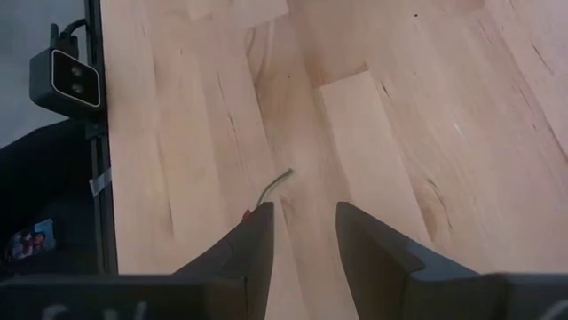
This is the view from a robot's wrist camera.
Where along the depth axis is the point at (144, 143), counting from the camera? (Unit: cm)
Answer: 26.5 centimetres
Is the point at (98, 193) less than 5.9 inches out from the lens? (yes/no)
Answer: No
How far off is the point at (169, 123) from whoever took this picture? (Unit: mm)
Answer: 262 millimetres
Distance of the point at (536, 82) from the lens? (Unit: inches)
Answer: 7.6 inches
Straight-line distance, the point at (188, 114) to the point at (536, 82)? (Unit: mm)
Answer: 266 millimetres
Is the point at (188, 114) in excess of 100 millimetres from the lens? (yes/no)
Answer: Yes
